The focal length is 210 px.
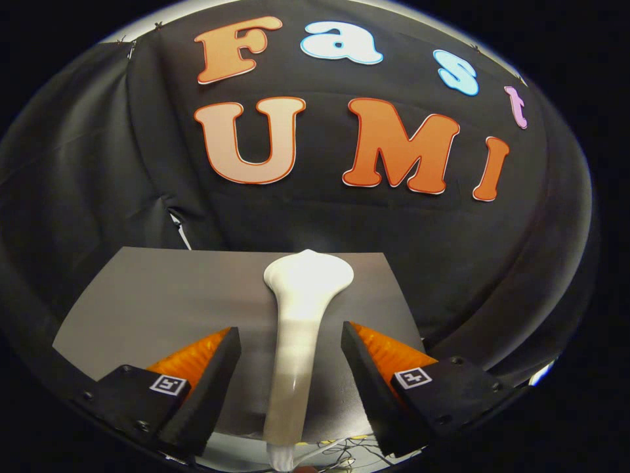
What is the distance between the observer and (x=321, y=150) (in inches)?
23.40

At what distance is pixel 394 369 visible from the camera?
3.24 inches

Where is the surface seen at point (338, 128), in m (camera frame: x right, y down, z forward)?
(0.079, -0.360, 0.553)

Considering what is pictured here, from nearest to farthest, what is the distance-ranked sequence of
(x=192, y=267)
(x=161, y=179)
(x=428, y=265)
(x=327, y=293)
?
(x=327, y=293) < (x=192, y=267) < (x=161, y=179) < (x=428, y=265)

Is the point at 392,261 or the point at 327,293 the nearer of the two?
the point at 327,293

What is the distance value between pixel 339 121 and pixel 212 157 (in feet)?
1.428

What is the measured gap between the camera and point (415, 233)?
72.7cm

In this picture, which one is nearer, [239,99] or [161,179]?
[239,99]

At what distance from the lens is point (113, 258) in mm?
274

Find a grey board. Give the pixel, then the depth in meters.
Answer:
(157, 296), 0.237 meters

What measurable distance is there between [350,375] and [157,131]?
0.931 metres

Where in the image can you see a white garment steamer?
[301,308]

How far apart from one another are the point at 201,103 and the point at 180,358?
779 millimetres

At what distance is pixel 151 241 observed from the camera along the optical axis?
0.685 meters

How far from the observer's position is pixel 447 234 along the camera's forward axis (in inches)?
28.09

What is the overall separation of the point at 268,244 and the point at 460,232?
0.766m

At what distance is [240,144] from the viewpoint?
598 mm

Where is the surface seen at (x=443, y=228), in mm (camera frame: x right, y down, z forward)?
(483, -37, 703)

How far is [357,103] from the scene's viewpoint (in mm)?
499
